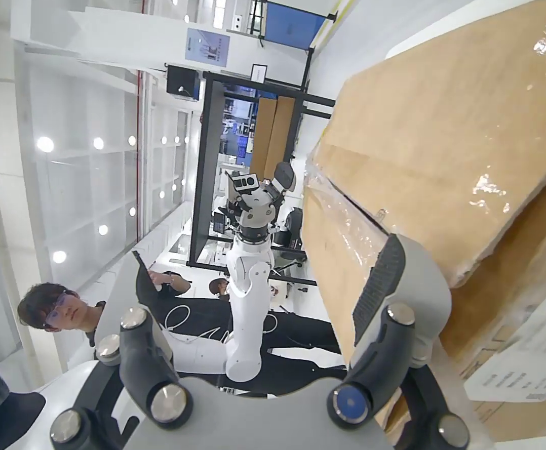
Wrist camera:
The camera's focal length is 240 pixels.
Give the depth of the box at (435, 160) relative to the camera. (in metres) -> 0.128 m
Which is nearer in depth, pixel (508, 169) or pixel (131, 358)? -> pixel (131, 358)
Is it pixel (359, 336) or pixel (432, 201) that's closer to the camera? -> pixel (359, 336)
Which is at a greater distance from the camera, pixel (508, 447) or pixel (536, 190)? -> pixel (508, 447)
Work out how far pixel (538, 267) is from the camera's viewpoint. (in metres) -> 0.082 m
How distant is pixel (538, 267) from the box at (435, 160) in metres? -> 0.068 m
How far would I have to move to get from pixel (359, 336) to pixel (131, 358) in a straight line in metres? -> 0.069 m
